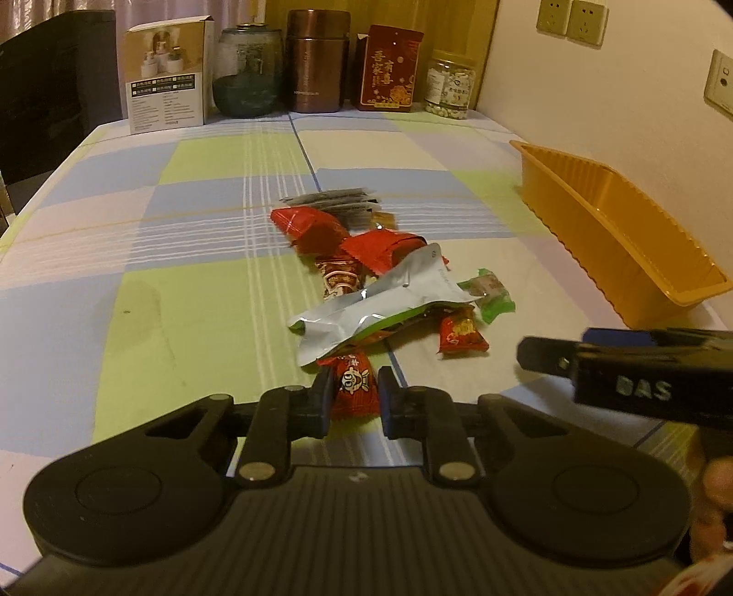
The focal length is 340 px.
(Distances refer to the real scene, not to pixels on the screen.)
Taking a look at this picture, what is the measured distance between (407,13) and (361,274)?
62.9 centimetres

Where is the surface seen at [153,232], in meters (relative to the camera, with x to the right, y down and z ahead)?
(-0.177, -0.051, 0.259)

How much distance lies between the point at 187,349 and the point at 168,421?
0.117 metres

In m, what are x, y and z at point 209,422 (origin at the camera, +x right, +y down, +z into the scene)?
(-0.038, 0.034, 0.077)

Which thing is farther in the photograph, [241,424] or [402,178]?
[402,178]

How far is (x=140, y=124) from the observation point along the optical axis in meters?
0.428

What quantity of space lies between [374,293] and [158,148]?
0.403 metres

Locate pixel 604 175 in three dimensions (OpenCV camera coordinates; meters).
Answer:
(0.360, -0.167, 0.381)

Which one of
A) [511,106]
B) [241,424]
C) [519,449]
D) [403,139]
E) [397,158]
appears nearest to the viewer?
[519,449]

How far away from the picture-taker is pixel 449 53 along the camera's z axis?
1.818ft

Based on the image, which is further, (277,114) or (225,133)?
(277,114)

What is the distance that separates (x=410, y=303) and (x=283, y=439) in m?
0.132

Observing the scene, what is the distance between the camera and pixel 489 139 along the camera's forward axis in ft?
1.811

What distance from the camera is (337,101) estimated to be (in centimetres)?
54.9

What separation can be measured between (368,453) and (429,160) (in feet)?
1.261

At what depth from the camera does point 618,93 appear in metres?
0.361

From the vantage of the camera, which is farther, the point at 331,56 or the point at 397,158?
the point at 331,56

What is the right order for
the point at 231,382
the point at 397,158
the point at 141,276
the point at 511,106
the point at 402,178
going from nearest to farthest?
the point at 231,382
the point at 141,276
the point at 402,178
the point at 397,158
the point at 511,106

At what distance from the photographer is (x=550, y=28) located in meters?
0.431

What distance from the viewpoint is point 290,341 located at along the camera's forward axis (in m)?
0.198

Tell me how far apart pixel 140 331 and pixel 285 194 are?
7.76 inches

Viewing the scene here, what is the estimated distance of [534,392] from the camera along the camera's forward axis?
183 millimetres

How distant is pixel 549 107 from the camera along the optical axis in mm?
517
